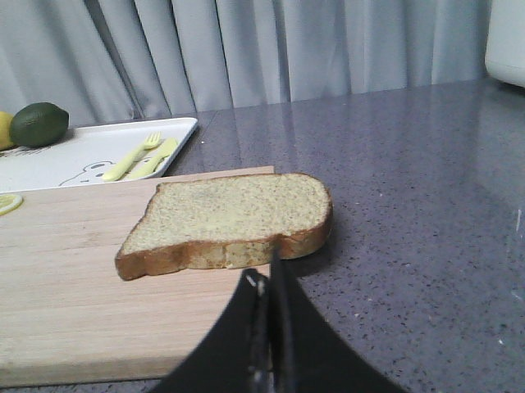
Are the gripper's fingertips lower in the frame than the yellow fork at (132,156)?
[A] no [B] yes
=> [B]
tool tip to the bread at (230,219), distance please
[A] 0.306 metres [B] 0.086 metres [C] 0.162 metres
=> [C]
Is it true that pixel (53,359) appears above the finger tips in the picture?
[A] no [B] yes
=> [A]
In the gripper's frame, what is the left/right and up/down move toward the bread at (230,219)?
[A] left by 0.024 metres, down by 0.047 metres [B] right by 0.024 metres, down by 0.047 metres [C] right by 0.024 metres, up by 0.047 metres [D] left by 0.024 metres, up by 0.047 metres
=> [A]
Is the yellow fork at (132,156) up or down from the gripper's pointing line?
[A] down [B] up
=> [A]
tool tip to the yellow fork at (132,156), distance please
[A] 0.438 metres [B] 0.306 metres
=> [A]
